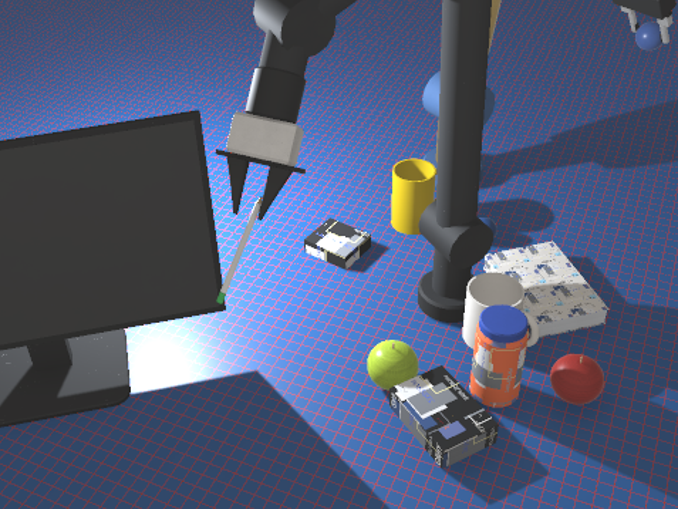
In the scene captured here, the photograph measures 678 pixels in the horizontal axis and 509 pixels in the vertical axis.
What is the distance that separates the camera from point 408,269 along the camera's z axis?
4.627 ft

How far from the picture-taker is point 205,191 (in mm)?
1095

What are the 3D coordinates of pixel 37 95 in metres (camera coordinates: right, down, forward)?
(-0.708, -0.374, 1.927)

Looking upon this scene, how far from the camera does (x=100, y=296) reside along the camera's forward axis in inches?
45.45

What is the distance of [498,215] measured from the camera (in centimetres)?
152.3

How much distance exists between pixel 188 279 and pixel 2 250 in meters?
0.255

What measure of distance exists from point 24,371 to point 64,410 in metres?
0.109

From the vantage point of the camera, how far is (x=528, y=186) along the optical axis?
1.590m

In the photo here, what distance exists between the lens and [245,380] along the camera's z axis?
4.000 feet

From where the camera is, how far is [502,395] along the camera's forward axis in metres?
1.157

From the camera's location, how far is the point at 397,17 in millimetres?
2204

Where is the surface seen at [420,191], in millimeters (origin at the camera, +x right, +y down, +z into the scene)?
(134, -106, 1427)

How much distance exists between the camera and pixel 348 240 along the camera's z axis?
1426mm

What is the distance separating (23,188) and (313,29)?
0.409m

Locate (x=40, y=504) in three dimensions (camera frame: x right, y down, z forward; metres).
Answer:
(-0.382, 0.320, 1.054)
